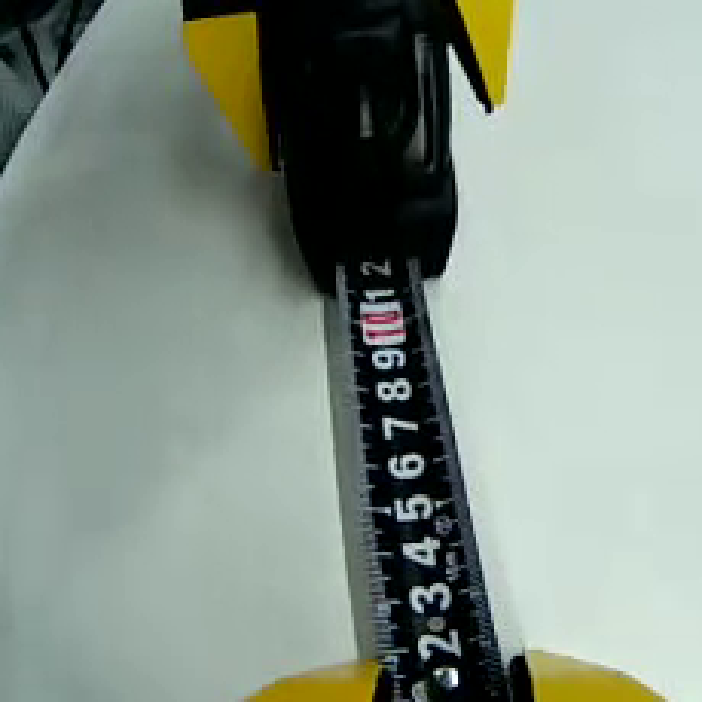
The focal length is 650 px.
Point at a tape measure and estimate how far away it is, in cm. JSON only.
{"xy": [413, 538], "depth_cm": 13.2}
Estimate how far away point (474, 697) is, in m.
0.111
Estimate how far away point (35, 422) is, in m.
0.156
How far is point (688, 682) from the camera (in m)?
0.120
